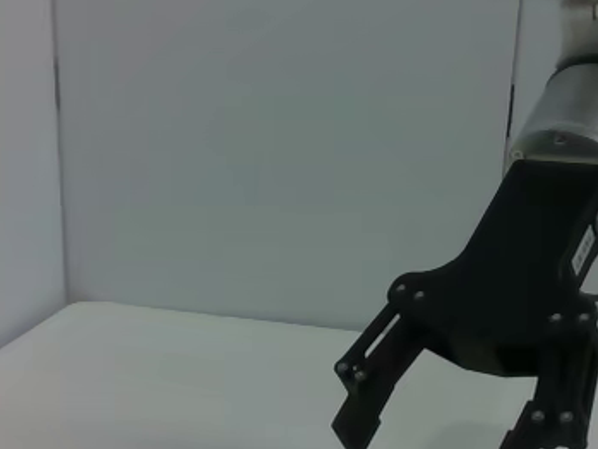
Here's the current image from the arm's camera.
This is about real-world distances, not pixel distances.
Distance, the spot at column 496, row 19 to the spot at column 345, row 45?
about 4.8 inches

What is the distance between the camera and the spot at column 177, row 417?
about 29.2 inches

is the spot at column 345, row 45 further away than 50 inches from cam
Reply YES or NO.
NO

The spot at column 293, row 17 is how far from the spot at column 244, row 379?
about 11.6 inches

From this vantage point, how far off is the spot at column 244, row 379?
about 32.0 inches

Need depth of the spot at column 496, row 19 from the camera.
about 32.6 inches

